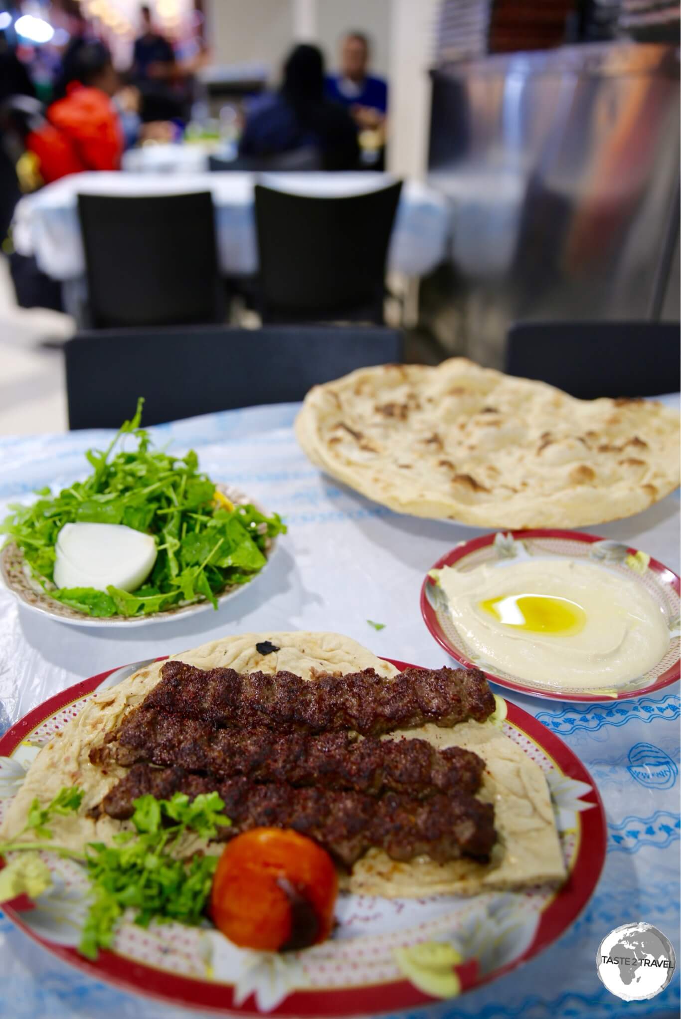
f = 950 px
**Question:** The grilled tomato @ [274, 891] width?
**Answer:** approx. 0.057 metres

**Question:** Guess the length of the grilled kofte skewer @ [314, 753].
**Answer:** approx. 0.199 metres

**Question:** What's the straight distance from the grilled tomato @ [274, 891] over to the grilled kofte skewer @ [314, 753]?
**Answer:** approx. 0.095 metres

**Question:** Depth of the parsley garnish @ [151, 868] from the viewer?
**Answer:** approx. 0.451 metres

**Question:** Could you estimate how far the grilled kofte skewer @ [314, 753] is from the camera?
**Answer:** approx. 0.517 metres

